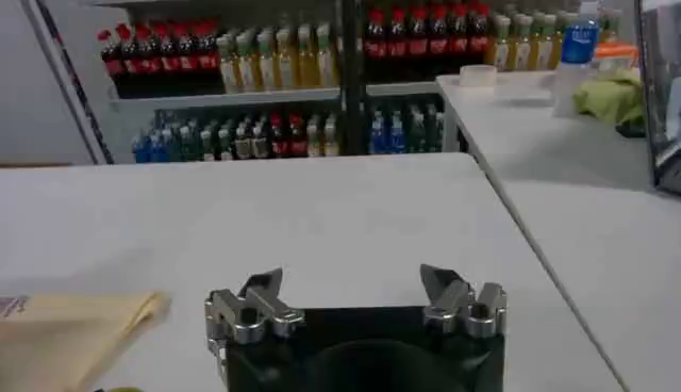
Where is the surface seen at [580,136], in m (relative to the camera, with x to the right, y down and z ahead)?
(0.438, -0.123, 0.649)

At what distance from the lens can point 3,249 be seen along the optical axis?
447 mm

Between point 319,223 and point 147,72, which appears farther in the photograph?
point 147,72

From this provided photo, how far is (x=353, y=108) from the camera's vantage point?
4.089 ft

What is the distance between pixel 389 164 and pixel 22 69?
2354 mm

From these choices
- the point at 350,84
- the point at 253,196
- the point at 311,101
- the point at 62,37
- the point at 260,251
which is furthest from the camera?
the point at 62,37

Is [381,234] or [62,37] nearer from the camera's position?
[381,234]

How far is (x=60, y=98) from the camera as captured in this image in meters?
1.982

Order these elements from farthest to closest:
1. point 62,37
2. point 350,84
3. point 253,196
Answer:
point 62,37 → point 350,84 → point 253,196

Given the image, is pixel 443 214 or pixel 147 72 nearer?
pixel 443 214

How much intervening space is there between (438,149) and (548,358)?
1.183 metres

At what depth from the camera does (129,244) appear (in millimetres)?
440

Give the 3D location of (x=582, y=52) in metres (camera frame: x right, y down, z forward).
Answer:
(0.500, -0.315, 0.732)

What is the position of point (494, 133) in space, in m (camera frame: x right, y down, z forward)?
(0.291, -0.134, 0.682)

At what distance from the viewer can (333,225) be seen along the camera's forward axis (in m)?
0.452

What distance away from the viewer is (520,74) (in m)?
1.073

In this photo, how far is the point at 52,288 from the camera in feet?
1.244

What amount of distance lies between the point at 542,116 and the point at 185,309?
76.3 cm

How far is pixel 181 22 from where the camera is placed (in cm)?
136.3

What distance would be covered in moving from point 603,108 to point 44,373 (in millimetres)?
924

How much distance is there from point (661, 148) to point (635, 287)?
0.262 metres

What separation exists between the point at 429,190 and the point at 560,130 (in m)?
0.361

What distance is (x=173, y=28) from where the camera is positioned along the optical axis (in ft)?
4.245
